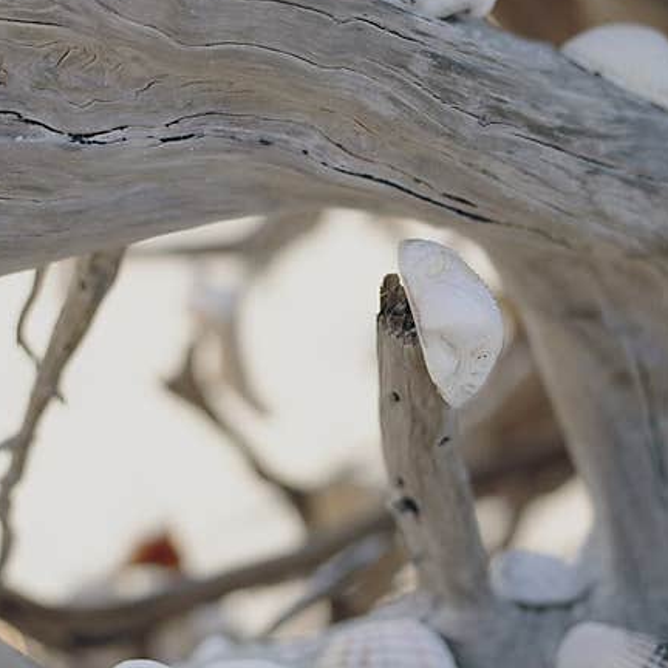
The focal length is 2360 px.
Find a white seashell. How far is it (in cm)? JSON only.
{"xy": [450, 317], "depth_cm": 71.2}
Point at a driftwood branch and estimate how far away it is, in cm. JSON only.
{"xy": [426, 460], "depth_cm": 78.1}
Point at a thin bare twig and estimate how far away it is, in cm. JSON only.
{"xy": [45, 391], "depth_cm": 82.5}
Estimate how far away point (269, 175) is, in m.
0.76
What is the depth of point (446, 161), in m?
0.76
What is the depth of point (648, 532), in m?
0.88
